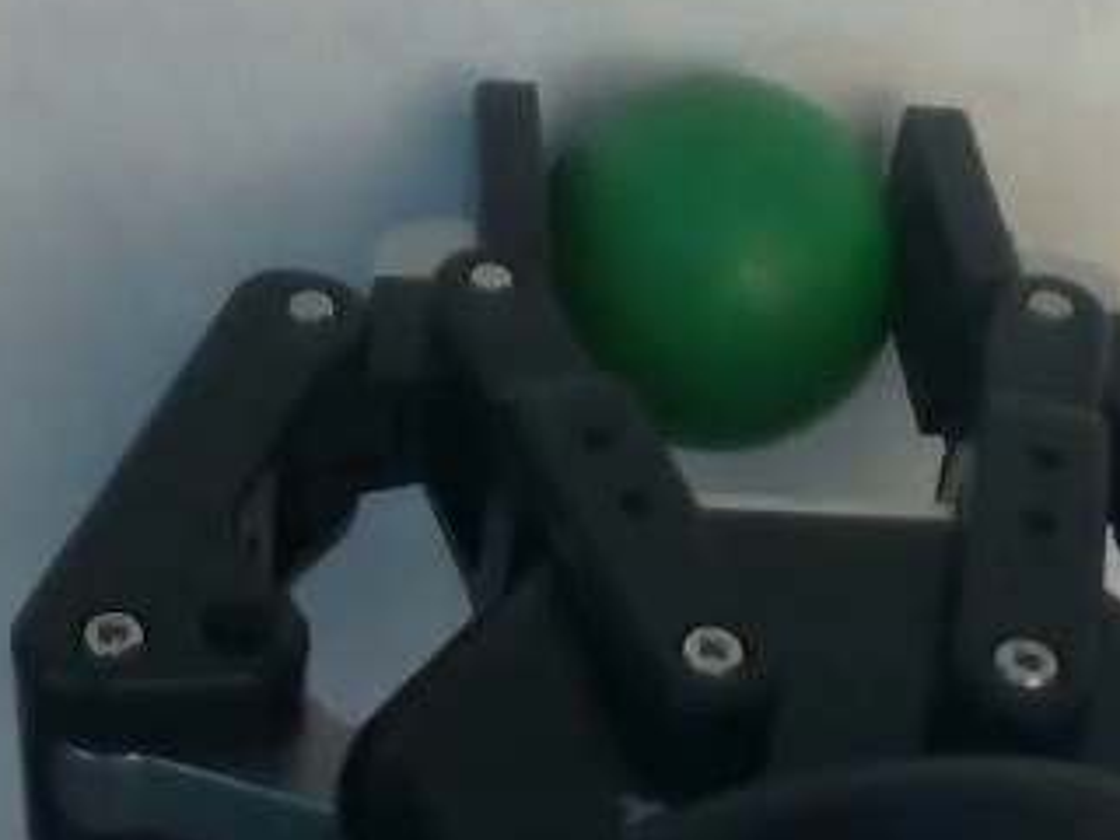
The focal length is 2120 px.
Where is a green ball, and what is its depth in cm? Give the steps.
Position in the image: (719, 211)
Opposite edges: (627, 104), (827, 404)
Size in the image = sqrt((827 - 627)**2 + (404 - 104)**2) = 361 px
Physical size ~ 4.2 cm
Depth = focal length * physical size / size in the image = 2120 * 4.2 / 361 = 24.7 cm
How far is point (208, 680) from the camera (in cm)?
15.4
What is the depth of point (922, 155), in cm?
23.8
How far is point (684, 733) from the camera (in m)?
0.137
